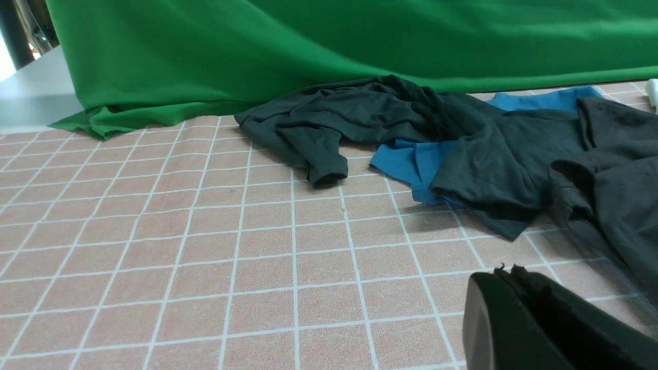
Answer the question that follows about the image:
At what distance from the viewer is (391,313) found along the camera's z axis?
31.9 cm

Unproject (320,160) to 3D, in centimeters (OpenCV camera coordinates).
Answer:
(-1.1, -3.0, 46.6)

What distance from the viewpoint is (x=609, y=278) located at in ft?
1.10

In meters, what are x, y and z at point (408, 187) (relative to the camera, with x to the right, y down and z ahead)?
(0.077, -0.003, 0.454)

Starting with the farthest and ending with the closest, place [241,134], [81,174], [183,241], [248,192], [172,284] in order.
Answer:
[241,134], [81,174], [248,192], [183,241], [172,284]

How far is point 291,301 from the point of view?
13.10 inches

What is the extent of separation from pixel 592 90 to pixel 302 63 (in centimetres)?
34.9

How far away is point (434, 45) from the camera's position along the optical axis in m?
0.62

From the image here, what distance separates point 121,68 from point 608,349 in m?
0.63

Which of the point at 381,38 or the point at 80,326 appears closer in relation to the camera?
the point at 80,326

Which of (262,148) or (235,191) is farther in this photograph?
(262,148)

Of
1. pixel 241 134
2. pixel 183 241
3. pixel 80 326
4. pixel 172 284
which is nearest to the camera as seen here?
pixel 80 326

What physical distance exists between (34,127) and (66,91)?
13.2cm

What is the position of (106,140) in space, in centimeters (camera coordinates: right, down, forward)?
(-28.2, -6.4, 58.6)

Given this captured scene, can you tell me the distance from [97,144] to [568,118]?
531 mm

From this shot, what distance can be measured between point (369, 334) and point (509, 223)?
16.6 cm

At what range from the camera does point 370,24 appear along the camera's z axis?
23.77 inches

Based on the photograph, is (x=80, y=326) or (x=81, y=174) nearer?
(x=80, y=326)

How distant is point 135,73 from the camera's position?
0.60m

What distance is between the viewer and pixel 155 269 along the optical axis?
1.214 ft

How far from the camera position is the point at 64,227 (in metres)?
0.43

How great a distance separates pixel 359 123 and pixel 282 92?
0.465 feet

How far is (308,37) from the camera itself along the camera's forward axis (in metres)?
0.61
